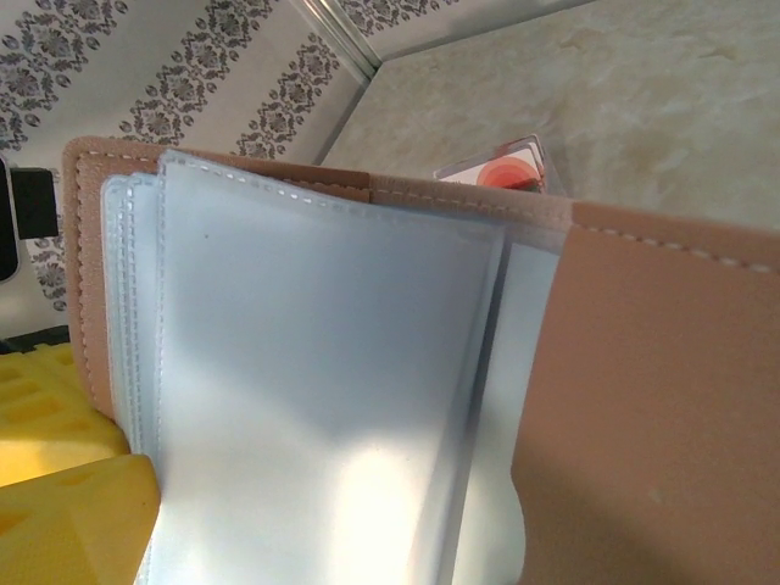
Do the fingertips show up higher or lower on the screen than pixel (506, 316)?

In the photo, the fingertips appear lower than pixel (506, 316).

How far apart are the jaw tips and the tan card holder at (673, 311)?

0.061 m in a straight line.

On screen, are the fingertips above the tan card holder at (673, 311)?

No.

